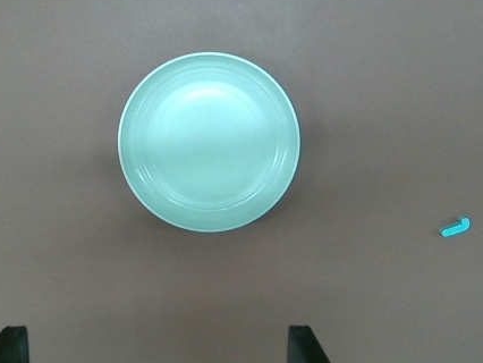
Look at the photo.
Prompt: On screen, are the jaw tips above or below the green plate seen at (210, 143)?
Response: below

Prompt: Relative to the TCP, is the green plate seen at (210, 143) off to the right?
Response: yes

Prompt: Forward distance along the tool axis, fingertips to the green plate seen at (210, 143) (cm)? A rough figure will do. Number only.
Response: 34

